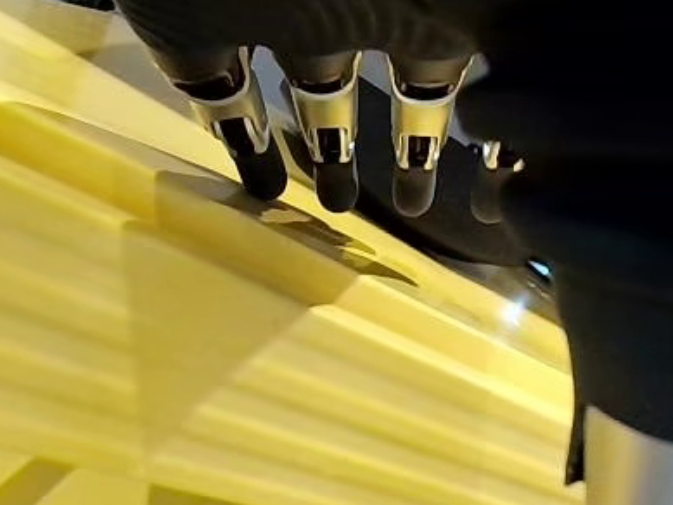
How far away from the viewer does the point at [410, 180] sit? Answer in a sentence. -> The range from the camera to the point at [410, 180] is 19.6cm.
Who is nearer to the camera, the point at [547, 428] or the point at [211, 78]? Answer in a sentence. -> Between the point at [547, 428] and the point at [211, 78], the one closer to the camera is the point at [211, 78].
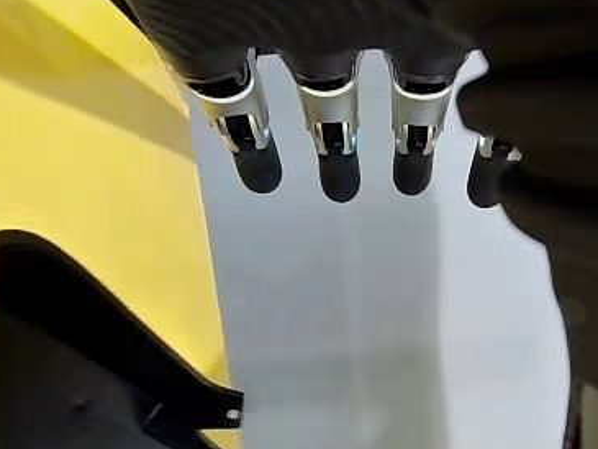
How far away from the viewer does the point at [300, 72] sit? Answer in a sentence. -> The range from the camera to the point at [300, 72] is 14.9cm.
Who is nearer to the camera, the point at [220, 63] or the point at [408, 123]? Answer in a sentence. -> Between the point at [220, 63] and the point at [408, 123], the one closer to the camera is the point at [220, 63].
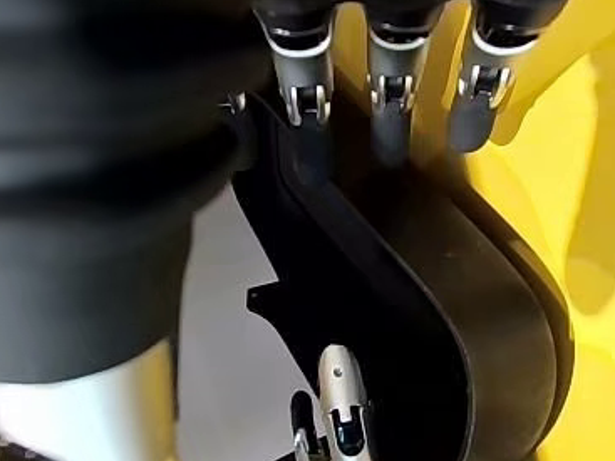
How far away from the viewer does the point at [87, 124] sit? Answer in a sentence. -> The range from the camera to the point at [87, 124] is 5.0cm.
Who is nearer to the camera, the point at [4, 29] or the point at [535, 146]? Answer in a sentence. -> Between the point at [4, 29] and the point at [535, 146], the one closer to the camera is the point at [4, 29].
